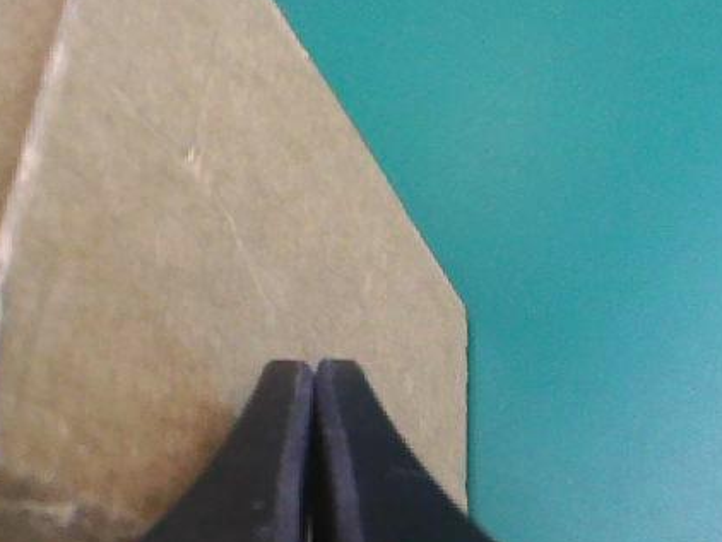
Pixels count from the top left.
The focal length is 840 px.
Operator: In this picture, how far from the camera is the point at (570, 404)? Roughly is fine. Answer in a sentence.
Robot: I'd say 25 cm.
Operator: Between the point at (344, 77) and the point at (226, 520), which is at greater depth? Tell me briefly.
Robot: Looks like the point at (344, 77).
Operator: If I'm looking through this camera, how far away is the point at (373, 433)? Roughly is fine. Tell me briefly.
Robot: Somewhere near 10 cm.
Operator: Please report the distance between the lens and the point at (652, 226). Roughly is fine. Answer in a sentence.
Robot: Its depth is about 26 cm.
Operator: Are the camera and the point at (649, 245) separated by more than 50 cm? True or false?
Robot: False.
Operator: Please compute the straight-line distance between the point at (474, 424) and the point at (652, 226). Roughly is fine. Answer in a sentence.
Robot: They're about 8 cm apart.
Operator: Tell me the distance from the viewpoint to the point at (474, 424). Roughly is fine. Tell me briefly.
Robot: Roughly 25 cm.
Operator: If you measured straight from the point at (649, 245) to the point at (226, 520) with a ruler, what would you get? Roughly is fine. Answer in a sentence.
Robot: That's roughly 20 cm.
